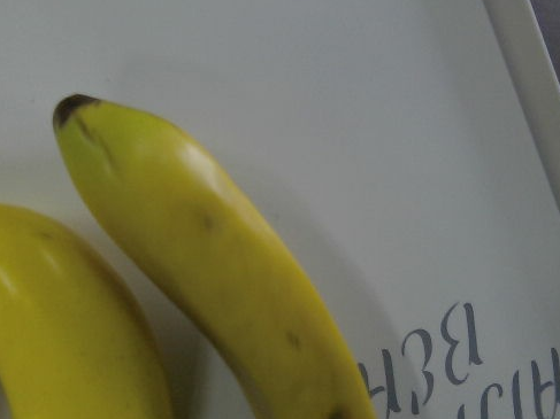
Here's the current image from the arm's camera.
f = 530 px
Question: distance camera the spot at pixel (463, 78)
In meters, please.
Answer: Roughly 0.210 m.

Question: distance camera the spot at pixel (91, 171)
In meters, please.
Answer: Roughly 0.128 m.

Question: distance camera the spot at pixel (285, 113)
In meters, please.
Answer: Roughly 0.191 m.

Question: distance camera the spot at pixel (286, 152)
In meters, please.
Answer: Roughly 0.191 m.

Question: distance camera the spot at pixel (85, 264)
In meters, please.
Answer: Roughly 0.146 m.

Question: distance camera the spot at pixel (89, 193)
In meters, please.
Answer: Roughly 0.130 m.

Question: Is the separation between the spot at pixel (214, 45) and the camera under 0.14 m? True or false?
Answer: False.

